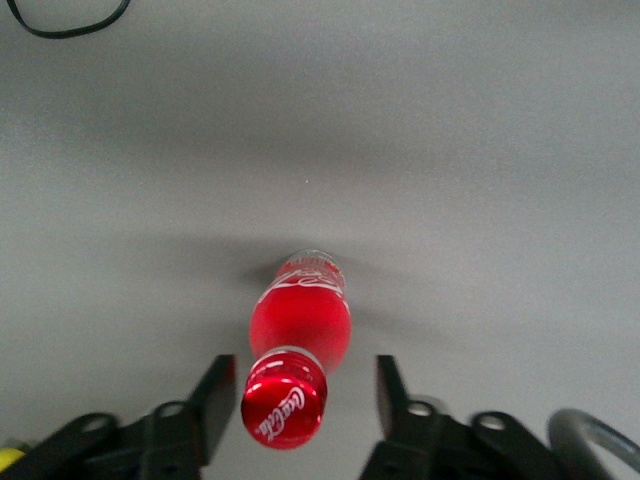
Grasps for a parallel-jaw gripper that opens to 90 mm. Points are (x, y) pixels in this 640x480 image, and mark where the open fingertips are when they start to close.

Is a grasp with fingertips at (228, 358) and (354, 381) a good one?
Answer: Yes

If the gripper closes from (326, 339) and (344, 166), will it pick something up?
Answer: No

